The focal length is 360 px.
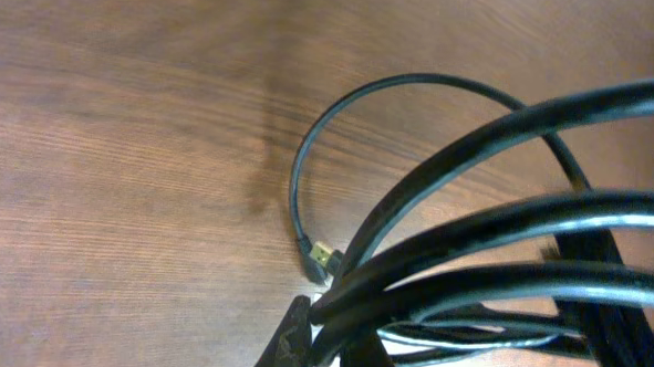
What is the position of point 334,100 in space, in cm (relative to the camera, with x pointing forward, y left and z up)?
(27.0, -0.6, 6.2)

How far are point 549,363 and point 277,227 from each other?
40.4 cm

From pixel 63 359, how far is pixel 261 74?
8.11 inches

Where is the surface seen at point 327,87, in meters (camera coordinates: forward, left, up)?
(0.266, 0.000, 0.070)

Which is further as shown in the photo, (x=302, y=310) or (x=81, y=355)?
(x=81, y=355)

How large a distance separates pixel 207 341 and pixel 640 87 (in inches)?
9.92

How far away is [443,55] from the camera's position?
0.317 meters

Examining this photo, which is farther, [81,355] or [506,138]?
[81,355]

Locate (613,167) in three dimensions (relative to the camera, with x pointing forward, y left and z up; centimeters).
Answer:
(47.1, -38.6, 2.2)

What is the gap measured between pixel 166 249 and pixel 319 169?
0.116 meters

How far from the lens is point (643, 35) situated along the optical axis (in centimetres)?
48.4

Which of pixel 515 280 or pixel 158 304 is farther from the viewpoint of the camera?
pixel 158 304

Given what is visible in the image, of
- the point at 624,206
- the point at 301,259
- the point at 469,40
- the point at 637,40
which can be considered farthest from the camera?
the point at 637,40

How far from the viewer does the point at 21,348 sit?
0.193m

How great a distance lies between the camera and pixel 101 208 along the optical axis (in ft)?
0.674

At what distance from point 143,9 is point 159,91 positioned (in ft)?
0.152

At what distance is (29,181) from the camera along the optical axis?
0.623 feet

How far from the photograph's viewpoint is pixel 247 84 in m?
0.239

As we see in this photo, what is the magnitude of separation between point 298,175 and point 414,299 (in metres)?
0.184

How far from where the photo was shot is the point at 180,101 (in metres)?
0.222

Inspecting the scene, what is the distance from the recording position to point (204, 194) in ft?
0.758

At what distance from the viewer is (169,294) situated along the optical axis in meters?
0.225

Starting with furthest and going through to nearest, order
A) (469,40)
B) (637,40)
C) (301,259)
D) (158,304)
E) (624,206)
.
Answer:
(637,40) > (469,40) > (301,259) > (158,304) > (624,206)
